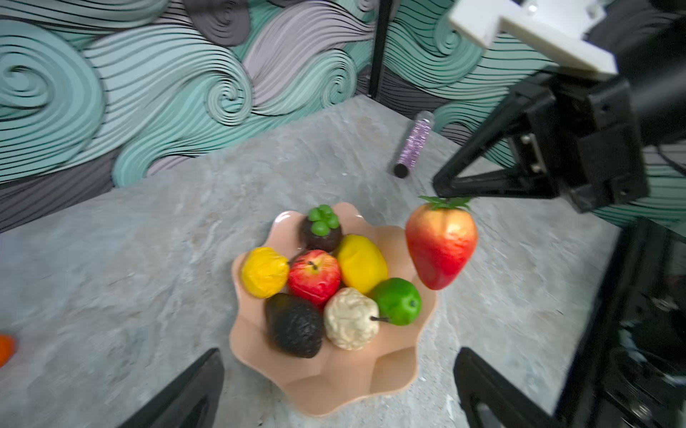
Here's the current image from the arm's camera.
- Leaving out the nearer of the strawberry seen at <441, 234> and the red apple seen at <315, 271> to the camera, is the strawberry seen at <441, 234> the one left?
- No
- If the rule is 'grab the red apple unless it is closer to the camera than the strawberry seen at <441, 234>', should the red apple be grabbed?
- Yes
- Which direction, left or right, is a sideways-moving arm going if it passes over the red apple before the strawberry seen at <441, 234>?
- Right
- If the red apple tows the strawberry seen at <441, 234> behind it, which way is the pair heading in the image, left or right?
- Left
